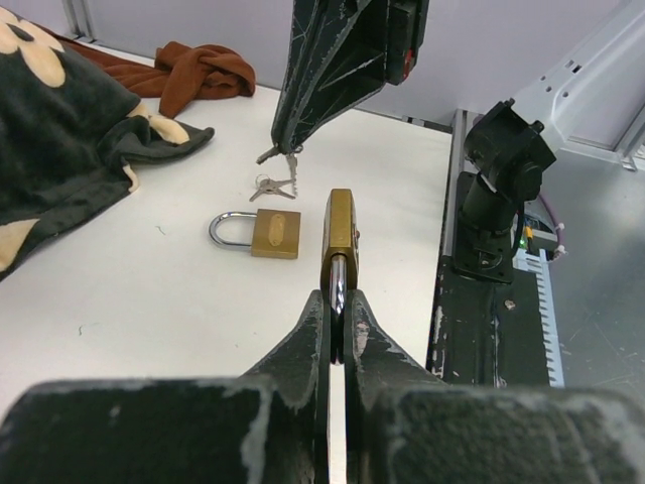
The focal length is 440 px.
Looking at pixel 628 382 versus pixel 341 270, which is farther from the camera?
pixel 628 382

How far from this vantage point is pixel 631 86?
26.12 inches

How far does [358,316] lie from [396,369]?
0.110 ft

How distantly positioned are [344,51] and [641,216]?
584 millimetres

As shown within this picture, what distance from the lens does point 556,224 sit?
562 mm

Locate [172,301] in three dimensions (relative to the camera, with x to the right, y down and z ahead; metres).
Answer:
(-0.142, 0.057, 0.423)

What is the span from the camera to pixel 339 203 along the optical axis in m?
0.149

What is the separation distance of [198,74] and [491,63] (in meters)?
0.470

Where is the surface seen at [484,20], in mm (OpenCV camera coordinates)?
(254, -347, 666)

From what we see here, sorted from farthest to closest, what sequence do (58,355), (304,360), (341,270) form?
1. (58,355)
2. (341,270)
3. (304,360)

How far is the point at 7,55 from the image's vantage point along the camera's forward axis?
42.8 cm

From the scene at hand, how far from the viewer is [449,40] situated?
0.699 m

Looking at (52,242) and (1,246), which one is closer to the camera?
(1,246)

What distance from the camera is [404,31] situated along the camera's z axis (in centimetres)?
23.6

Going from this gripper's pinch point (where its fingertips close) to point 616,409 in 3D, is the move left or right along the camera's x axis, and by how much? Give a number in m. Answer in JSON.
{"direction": "right", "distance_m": 0.017}

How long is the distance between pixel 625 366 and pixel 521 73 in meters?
0.496

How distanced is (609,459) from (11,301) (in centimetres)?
48.1

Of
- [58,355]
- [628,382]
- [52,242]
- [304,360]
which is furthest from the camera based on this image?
[52,242]

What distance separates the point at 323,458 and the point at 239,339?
1.146 ft

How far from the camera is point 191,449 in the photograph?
0.033m

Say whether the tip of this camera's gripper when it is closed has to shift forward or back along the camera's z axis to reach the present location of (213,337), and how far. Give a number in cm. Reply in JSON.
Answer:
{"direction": "forward", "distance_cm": 25.1}

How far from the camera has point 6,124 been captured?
1.381 ft

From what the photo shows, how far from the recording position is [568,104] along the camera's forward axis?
415mm

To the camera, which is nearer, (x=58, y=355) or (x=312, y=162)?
(x=58, y=355)

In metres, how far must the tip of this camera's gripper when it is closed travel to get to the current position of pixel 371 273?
0.330

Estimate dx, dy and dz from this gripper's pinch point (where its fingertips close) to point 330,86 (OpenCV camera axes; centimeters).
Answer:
(-0.2, -10.7, 9.8)

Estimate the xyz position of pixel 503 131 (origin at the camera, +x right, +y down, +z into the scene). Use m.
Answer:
(0.190, -0.116, 0.445)
